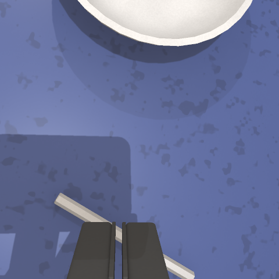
Query: Guess how far point [149, 115] is from the lens. Write numbers in words.
Result: Fifteen centimetres.
Query: From the camera, how far is point [61, 192]? Write numbers in words.
Result: Fourteen centimetres.
Query: how far away is point [126, 198] from the camera in this shot
Write numbers in words.
Result: Fourteen centimetres.
Query: Find the depth of point [174, 131]. Write numbers in words.
Result: Fifteen centimetres.
Query: At what distance from the camera does point [164, 206] appear? Write numbers in words.
Result: Fifteen centimetres.
